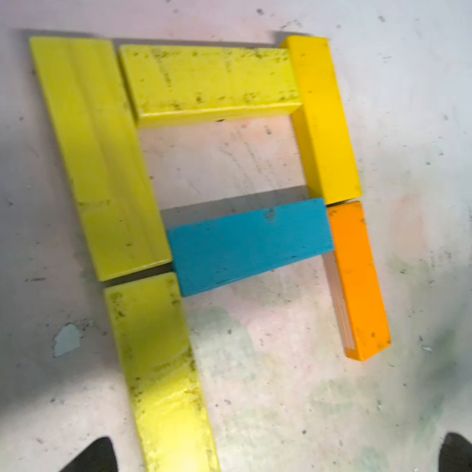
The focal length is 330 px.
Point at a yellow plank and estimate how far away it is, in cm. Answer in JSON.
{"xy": [169, 386], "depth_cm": 13.9}
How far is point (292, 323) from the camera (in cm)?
18.8
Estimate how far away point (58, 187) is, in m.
0.136
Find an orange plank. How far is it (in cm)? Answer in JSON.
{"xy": [360, 280], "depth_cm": 19.9}
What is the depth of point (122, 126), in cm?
13.6
